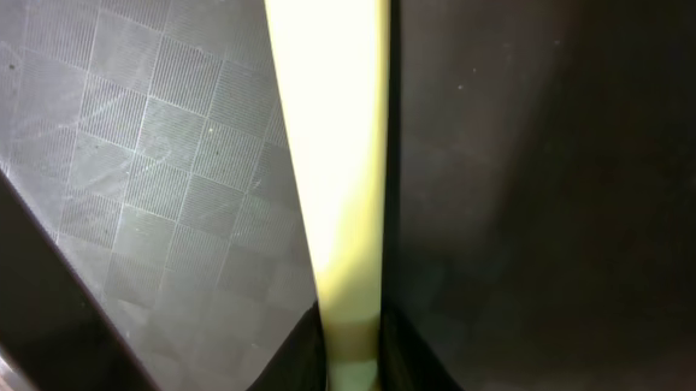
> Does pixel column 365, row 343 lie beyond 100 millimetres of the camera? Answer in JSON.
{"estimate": false}
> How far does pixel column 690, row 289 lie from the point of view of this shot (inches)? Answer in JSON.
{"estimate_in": 3.8}
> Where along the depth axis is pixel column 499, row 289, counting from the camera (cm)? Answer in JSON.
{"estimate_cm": 9.6}
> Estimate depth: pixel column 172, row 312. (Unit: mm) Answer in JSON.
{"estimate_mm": 96}
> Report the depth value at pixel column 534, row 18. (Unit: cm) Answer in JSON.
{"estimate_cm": 7.8}
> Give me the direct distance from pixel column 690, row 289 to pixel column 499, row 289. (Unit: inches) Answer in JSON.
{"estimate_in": 1.9}
